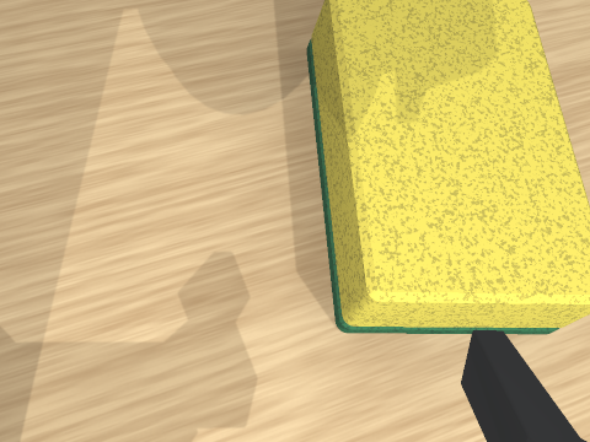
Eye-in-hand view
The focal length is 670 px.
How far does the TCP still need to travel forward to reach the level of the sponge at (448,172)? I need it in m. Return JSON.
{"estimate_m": 0.083}
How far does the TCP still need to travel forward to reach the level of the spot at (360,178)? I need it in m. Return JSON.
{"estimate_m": 0.078}
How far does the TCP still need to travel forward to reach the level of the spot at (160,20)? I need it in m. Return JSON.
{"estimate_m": 0.153}
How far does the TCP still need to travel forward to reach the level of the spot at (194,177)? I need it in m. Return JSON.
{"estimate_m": 0.104}
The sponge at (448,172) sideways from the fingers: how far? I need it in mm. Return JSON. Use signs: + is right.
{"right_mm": 61}
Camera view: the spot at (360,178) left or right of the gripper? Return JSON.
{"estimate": "right"}
